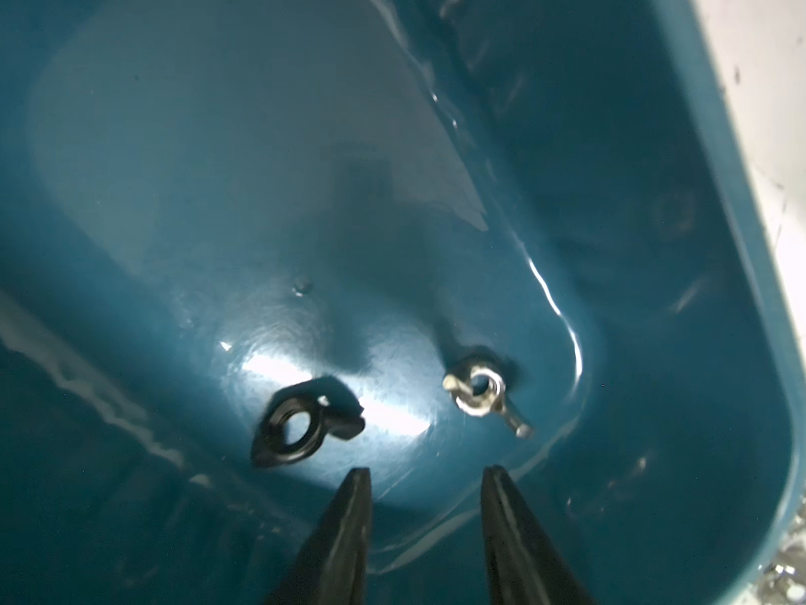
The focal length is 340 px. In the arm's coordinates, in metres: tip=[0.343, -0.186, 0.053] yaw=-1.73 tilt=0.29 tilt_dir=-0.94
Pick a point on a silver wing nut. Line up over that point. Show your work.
Silver wing nut: at (481, 393)
Where the gripper would land: (408, 412)
Gap right in the picture ≈ 0.027 m
Gap up in the picture ≈ 0.005 m
Picture right, in the arm's axes = (cos(yaw), sin(yaw)) = (cos(-1.73), sin(-1.73)) = (-0.159, -0.987)
Picture up, in the arm's axes = (-sin(yaw), cos(yaw)) = (0.987, -0.159)
Move = gap right · picture right + gap up · picture up = 0.027 · (-0.159, -0.987) + 0.005 · (0.987, -0.159) = (0.001, -0.027) m
Target = tip + move = (0.343, -0.186) + (0.001, -0.027) = (0.344, -0.213) m
Distance to move = √(0.001² + (-0.027)²) = 0.027 m
Lined up already (within 0.02 m)? 0.027 ≥ 0.02, so no
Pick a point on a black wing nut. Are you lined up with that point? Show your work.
Black wing nut: at (300, 429)
Where the gripper would land: (408, 412)
Gap right in the picture ≈ -0.038 m
Gap up in the picture ≈ -0.001 m
Picture right, in the arm's axes = (cos(yaw), sin(yaw)) = (cos(-1.73), sin(-1.73)) = (-0.159, -0.987)
Picture up, in the arm's axes = (-sin(yaw), cos(yaw)) = (0.987, -0.159)
Move = gap right · picture right + gap up · picture up = -0.038 · (-0.159, -0.987) + (-0.001) · (0.987, -0.159) = (0.005, 0.038) m
Target = tip + move = (0.343, -0.186) + (0.005, 0.038) = (0.348, -0.148) m
Distance to move = √(0.005² + 0.038²) = 0.038 m
Lined up (within 0.02 m)? 0.038 ≥ 0.02, so no
